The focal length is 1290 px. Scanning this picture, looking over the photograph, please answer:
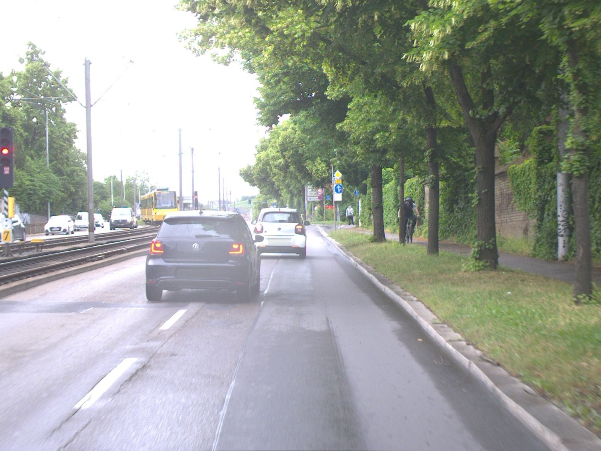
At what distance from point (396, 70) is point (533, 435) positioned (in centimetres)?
2156

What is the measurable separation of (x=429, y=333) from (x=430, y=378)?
3.95 metres

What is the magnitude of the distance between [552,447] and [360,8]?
17.4 m

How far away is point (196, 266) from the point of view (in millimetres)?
18976

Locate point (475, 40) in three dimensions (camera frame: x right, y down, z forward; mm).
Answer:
(2579, -2706, 18946)

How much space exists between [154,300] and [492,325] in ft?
22.6

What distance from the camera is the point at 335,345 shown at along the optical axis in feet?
44.8

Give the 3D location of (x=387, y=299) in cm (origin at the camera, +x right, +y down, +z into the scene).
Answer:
(136, 115, 2016)

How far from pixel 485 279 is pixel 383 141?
22.0m

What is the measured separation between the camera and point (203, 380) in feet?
36.2

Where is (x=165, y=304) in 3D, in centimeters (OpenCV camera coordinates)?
(-198, 116, 1892)

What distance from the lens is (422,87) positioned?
29.5 m

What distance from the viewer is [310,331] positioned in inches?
594

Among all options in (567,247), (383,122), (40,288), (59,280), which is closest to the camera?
(40,288)

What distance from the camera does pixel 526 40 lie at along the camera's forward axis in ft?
63.8

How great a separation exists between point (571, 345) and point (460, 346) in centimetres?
176

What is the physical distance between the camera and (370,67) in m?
31.2

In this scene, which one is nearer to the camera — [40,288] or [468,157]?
[40,288]

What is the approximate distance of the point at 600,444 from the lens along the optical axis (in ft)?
25.3

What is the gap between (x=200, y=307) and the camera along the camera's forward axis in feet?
59.7

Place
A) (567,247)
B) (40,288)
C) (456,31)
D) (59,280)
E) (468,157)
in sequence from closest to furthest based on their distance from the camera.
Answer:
(456,31)
(40,288)
(59,280)
(567,247)
(468,157)

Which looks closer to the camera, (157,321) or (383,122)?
(157,321)

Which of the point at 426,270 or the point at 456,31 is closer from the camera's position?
the point at 456,31
